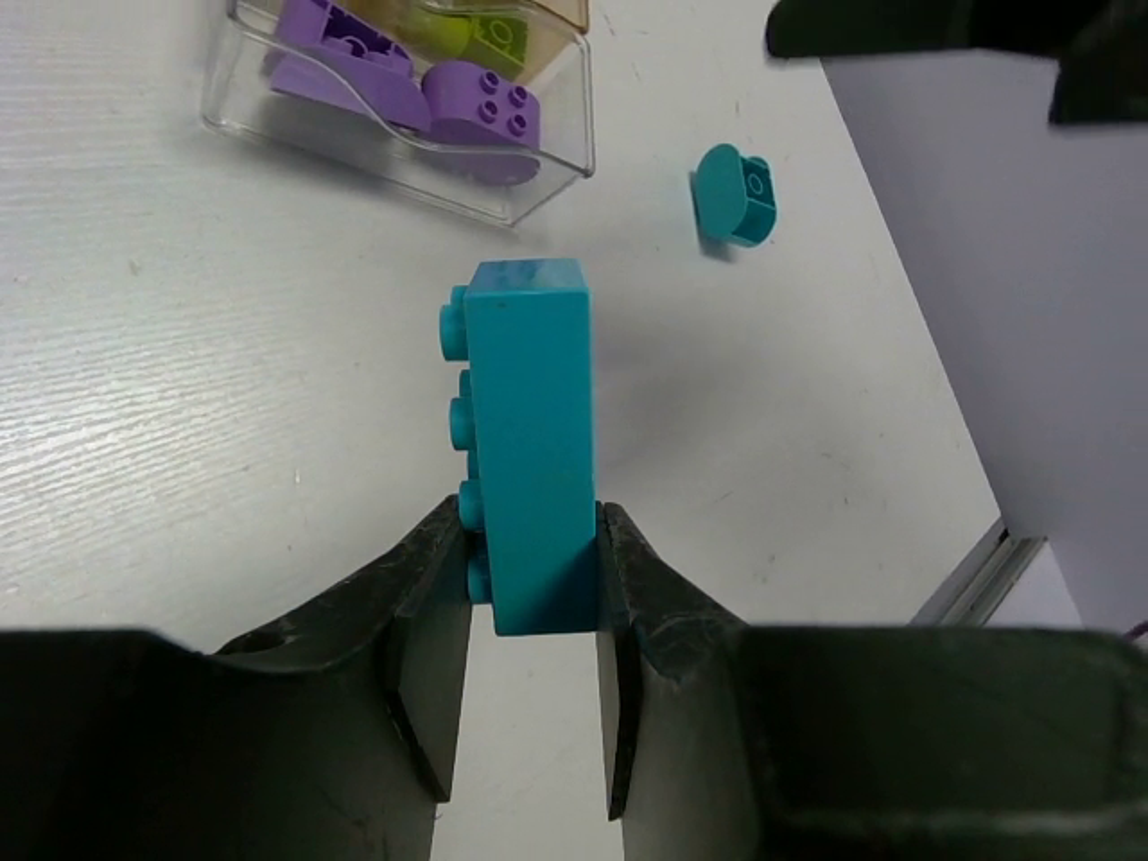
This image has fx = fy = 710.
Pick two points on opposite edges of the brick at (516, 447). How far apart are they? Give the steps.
Physical size ~ 2.4 cm
Edge pixels: (460, 450), (594, 444)
Size in the image = sqrt((594 - 460)**2 + (450 - 444)**2) = 134 px
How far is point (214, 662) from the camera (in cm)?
4.1
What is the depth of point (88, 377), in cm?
24.6
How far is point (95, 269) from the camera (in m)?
0.254
